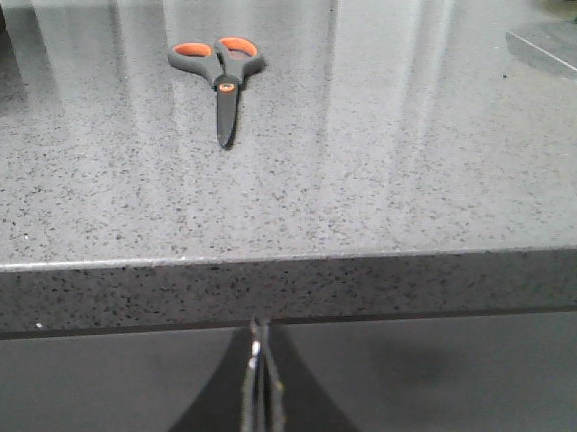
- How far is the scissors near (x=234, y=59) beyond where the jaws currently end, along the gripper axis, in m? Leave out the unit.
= 0.327
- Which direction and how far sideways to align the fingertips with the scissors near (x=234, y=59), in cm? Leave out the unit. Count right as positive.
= -1.8
